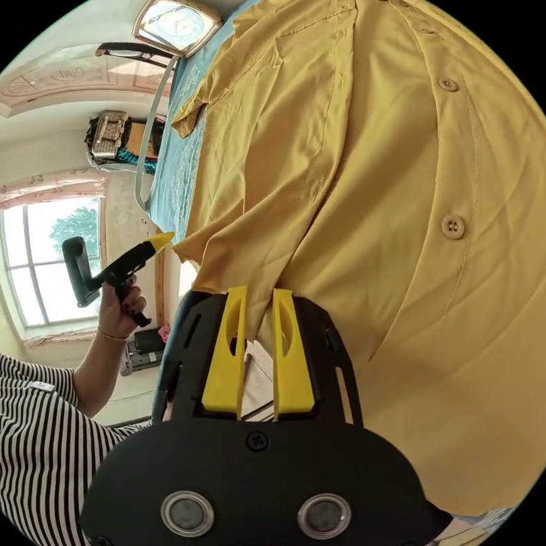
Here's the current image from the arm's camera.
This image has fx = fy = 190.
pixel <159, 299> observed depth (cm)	298.3
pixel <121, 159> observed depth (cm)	143.5
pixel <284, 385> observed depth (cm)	6.2
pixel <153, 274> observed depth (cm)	277.4
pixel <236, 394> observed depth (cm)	5.7
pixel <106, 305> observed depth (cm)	23.6
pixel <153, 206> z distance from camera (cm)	69.3
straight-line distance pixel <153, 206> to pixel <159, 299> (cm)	285.0
